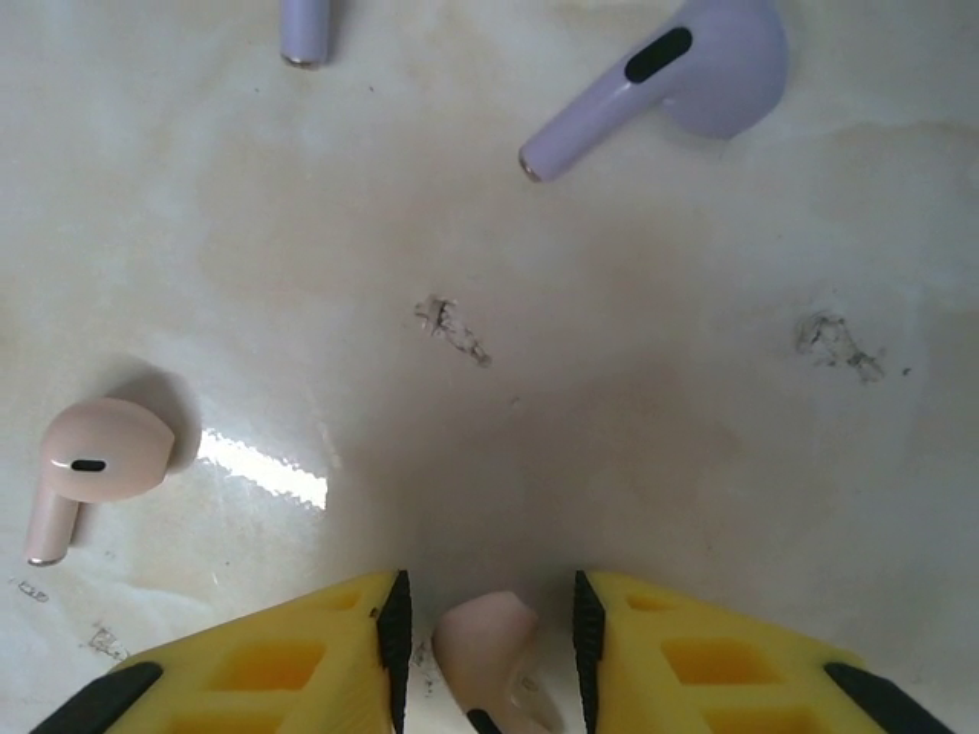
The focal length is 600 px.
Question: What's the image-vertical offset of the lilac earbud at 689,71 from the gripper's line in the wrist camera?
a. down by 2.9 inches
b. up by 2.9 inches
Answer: b

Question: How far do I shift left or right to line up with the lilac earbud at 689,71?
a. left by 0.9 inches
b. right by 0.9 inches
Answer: b

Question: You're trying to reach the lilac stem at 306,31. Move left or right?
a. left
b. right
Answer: a

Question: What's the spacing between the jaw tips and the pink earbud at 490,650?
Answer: 0.3 inches

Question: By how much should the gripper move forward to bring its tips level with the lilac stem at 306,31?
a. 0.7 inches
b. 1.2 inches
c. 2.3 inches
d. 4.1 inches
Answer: a

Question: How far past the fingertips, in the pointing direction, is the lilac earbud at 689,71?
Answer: 0.2 inches

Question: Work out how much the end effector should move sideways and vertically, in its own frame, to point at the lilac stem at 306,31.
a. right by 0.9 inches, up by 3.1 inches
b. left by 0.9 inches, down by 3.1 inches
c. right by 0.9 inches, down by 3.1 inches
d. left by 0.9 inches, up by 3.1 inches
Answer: d

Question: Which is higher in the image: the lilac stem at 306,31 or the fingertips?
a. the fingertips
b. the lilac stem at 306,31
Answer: b

